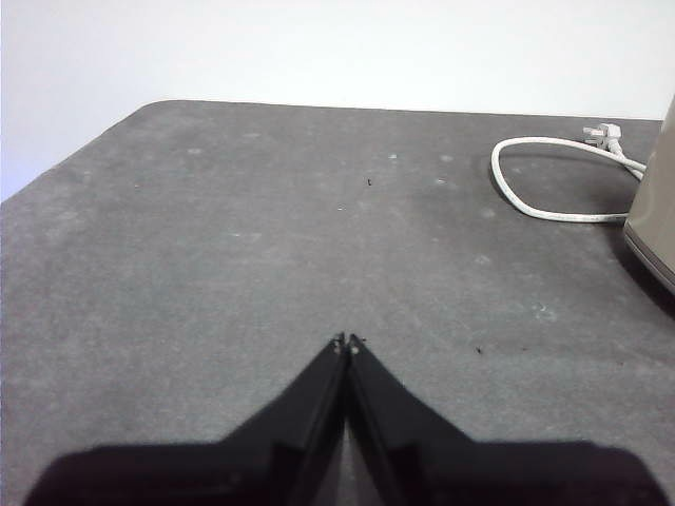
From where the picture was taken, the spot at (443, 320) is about 13.0 in away.
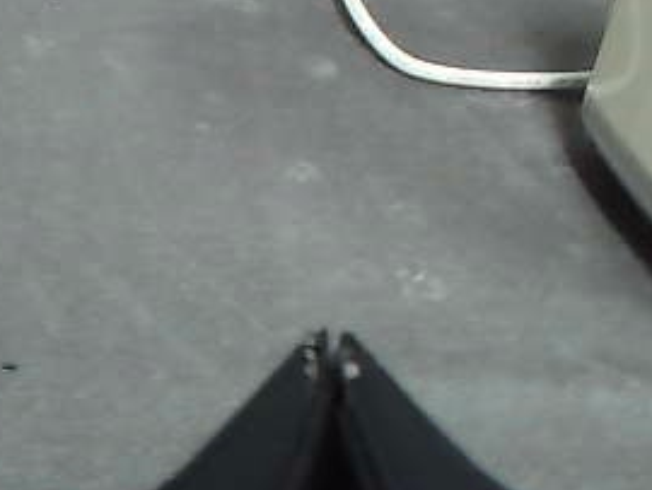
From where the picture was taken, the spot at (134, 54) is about 18.2 in away.
